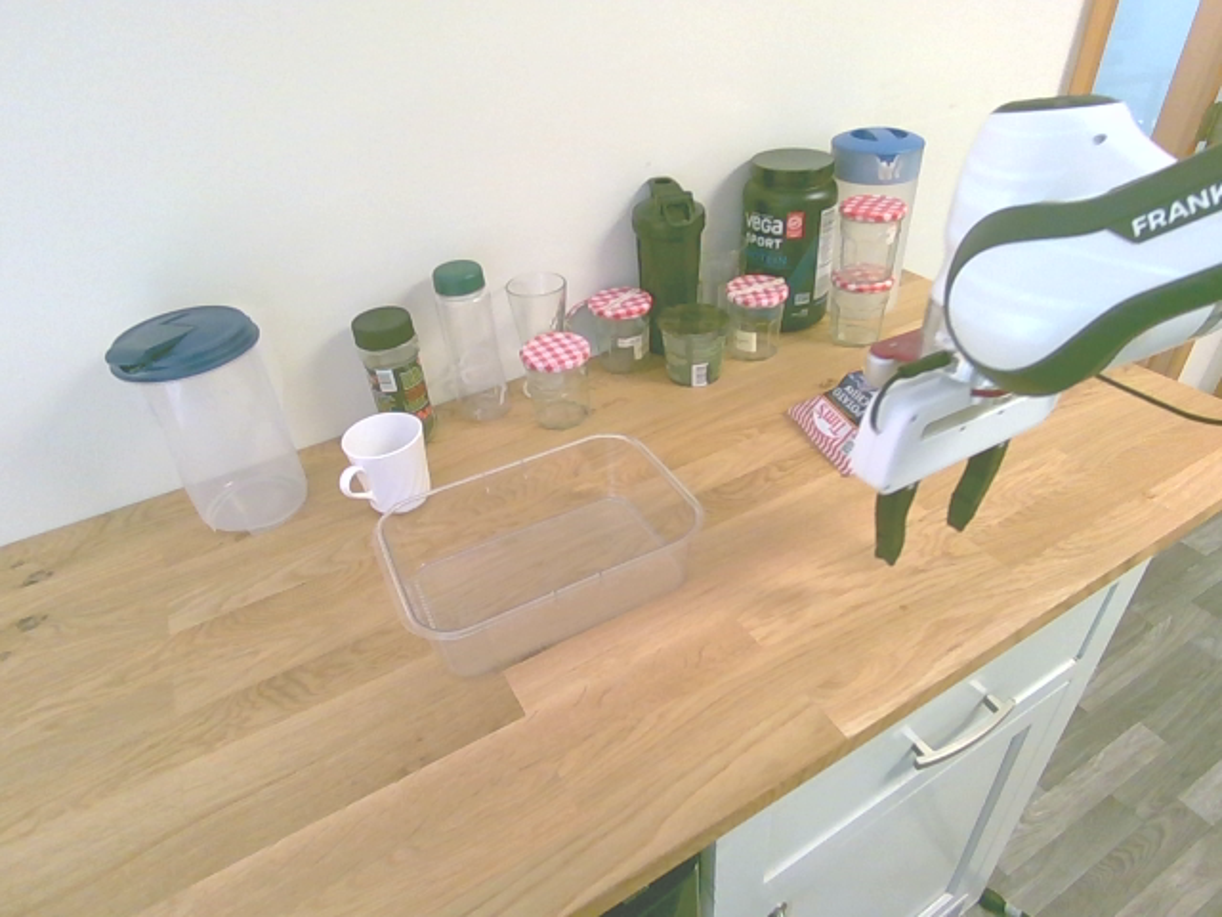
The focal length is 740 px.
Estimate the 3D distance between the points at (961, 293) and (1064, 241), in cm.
5.5
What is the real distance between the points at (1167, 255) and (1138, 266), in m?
0.01
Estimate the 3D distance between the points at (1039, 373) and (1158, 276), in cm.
6.8
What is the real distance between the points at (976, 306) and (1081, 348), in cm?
5.3
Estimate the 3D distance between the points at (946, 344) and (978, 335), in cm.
13.2
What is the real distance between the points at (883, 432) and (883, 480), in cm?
3.6
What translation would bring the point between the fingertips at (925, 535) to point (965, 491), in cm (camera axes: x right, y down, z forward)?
3.4, -3.8, -0.1
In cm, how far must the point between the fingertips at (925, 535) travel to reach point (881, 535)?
5.4
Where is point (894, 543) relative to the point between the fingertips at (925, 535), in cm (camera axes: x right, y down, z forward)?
-4.1, 0.2, -3.7
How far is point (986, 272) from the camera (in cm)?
37.7
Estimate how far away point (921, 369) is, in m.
0.51
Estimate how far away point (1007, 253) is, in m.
0.37
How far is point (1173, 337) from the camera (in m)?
0.39
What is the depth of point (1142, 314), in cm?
33.1
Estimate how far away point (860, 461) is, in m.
0.54
